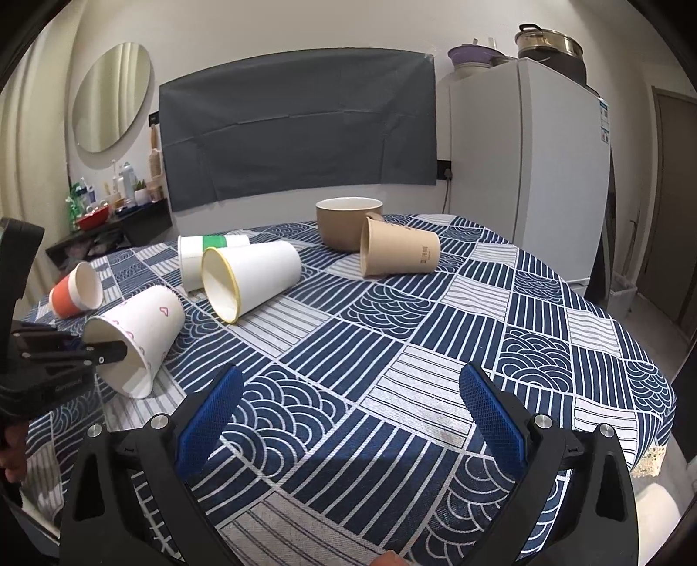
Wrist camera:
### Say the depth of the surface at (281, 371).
about 19.3 centimetres

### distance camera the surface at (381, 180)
about 103.5 centimetres

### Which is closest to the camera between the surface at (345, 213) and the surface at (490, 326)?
the surface at (490, 326)

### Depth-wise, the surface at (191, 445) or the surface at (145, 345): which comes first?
the surface at (191, 445)

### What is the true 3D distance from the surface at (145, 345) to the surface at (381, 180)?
about 104.9 centimetres

